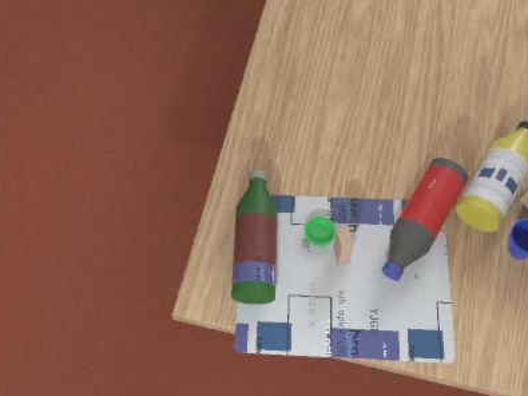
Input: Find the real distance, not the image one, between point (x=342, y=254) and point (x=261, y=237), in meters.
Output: 0.124
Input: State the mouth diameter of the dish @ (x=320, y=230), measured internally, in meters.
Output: 0.042
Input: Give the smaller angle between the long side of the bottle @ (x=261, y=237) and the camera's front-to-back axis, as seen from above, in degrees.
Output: 2
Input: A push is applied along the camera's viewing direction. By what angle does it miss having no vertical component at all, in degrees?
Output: 64
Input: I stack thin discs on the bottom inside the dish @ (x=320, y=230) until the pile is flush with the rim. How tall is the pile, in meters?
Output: 0.009
